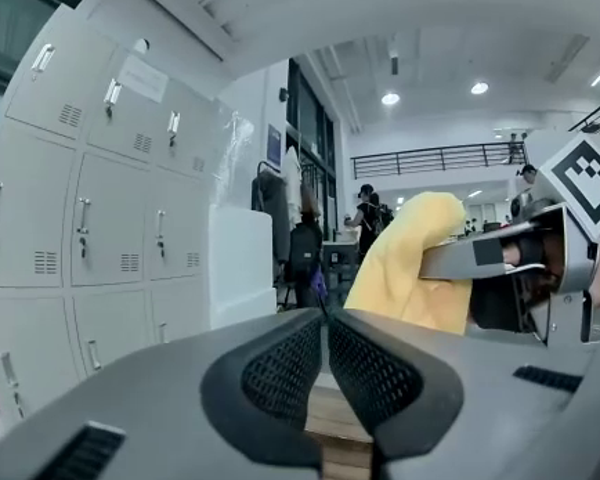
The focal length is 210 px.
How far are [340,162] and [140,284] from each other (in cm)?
559.0

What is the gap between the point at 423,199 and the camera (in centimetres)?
14.4

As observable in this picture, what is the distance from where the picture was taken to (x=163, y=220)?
2.660 ft

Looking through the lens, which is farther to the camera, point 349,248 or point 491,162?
point 491,162

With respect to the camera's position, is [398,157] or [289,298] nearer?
[289,298]

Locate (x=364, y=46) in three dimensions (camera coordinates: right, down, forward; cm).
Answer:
(129.0, -409.0, 316.2)

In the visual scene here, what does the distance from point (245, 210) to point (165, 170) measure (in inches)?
19.67

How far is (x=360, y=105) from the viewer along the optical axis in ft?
16.852

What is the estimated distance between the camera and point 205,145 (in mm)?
975

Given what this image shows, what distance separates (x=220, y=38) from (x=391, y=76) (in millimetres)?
4498

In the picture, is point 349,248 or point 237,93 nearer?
point 237,93

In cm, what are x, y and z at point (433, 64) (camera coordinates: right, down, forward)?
(294.4, -387.2, 309.1)

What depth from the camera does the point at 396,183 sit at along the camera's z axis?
18.692 feet

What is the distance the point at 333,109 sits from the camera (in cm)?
495.7

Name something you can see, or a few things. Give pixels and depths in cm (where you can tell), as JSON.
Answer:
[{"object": "lockers", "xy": [89, 216]}, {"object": "cloth", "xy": [407, 266], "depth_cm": 15.3}]

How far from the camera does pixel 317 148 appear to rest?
4.500 metres

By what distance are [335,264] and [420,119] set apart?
5.584 meters

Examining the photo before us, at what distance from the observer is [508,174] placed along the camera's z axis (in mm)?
4073
